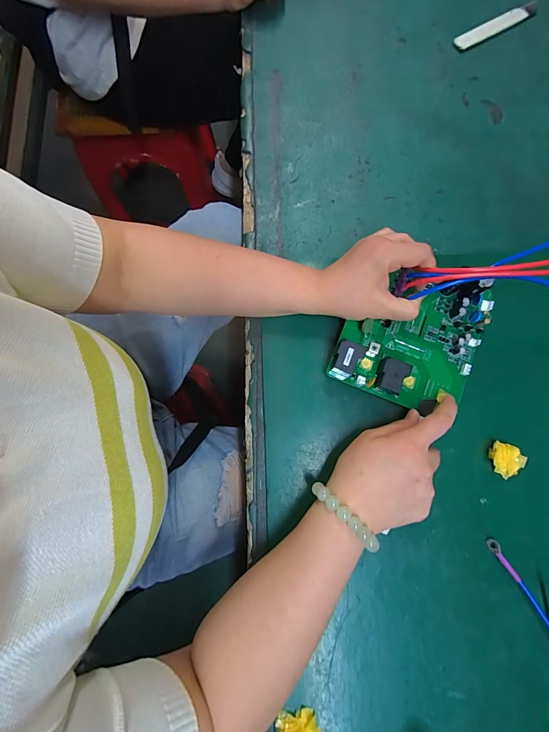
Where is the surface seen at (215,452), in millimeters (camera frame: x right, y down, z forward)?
(-89, 131, 514)

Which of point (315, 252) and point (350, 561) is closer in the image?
point (350, 561)

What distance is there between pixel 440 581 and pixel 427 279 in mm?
298

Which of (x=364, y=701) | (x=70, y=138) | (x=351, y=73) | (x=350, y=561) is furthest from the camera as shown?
(x=70, y=138)

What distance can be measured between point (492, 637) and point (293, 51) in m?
0.725

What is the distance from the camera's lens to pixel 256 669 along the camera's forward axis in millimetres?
256

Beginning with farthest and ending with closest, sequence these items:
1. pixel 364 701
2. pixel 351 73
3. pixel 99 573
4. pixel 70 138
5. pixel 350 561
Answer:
pixel 70 138
pixel 351 73
pixel 364 701
pixel 350 561
pixel 99 573

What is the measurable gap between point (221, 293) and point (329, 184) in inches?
8.45

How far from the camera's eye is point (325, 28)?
46.9cm

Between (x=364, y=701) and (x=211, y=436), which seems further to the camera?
(x=211, y=436)

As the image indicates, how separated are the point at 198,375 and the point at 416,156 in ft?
2.529

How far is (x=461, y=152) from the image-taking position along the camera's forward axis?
1.419ft

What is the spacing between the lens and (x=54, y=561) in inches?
7.33

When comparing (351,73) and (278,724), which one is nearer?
(278,724)

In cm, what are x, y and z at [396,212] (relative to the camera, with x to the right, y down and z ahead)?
(15.0, -19.0, 41.7)

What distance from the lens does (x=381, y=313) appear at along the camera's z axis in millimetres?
334

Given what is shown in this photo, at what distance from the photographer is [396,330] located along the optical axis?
0.363 metres

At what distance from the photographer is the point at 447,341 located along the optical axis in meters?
0.362

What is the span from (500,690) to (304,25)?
0.808 m

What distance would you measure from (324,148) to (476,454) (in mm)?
411

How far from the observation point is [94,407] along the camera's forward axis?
0.789 feet

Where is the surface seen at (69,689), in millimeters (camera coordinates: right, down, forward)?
(-112, 177, 185)

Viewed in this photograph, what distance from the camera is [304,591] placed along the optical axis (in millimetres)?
270
